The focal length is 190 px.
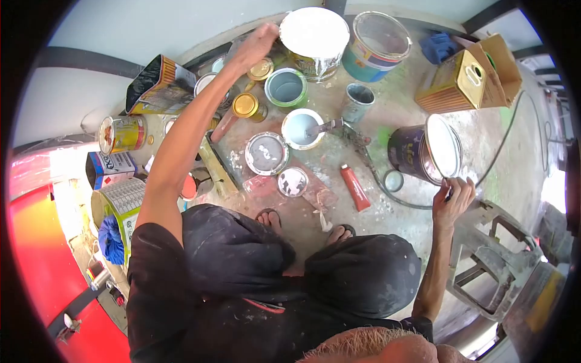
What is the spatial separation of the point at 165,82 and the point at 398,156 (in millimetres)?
696

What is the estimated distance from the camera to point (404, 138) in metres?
0.446

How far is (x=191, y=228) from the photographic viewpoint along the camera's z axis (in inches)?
8.36

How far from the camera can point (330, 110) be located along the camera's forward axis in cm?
54.3

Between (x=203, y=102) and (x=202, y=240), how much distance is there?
0.760ft

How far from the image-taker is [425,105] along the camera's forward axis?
1.529ft

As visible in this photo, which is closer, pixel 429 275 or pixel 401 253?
pixel 401 253

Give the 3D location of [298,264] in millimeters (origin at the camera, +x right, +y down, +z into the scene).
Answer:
(14, 304, 703)

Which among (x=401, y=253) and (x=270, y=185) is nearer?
(x=401, y=253)

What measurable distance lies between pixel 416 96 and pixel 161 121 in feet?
3.228

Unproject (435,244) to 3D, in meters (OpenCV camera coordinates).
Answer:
(0.345, 0.138, 0.345)

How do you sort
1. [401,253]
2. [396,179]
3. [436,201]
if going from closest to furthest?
[401,253] → [436,201] → [396,179]

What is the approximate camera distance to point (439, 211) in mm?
319

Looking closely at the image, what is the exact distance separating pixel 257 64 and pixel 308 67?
135mm

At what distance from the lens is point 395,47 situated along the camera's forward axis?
1.228 feet

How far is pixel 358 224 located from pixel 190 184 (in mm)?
584

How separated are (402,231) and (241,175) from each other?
0.635 m

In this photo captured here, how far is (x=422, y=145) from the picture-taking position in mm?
362

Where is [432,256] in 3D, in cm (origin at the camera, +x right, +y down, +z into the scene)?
(34.6, 17.0, 35.2)

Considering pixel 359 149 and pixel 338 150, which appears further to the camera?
pixel 338 150

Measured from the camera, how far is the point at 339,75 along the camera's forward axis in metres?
0.513

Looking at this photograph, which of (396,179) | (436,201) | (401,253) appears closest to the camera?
(401,253)

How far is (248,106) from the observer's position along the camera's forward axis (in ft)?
1.450
